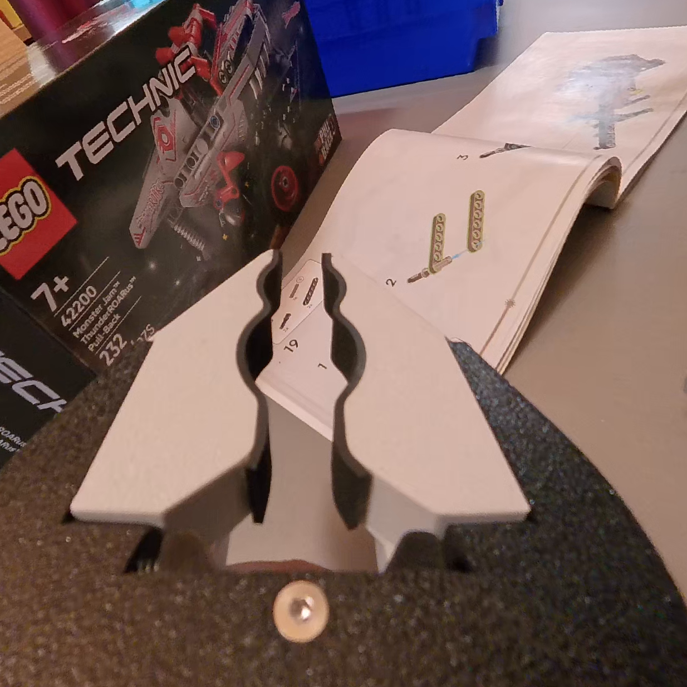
> How far from the camera would you say the point at <96, 472> is in centimeters?
around 6.8 cm
> How far from the camera would you say the point at <452, 424> is in centimeters?
around 8.1 cm
> How far from the camera would you say the point at <585, 233> is in centimeters?
around 22.4 cm
> How far from the camera would you say the point at <661, 225> is in centimeters?
around 21.6 cm
> How far from the camera would you say the point at <482, 388> is in centimeters?
around 8.9 cm
> How far from the camera would you say the point at <448, 7> is in centimeters?
around 31.5 cm
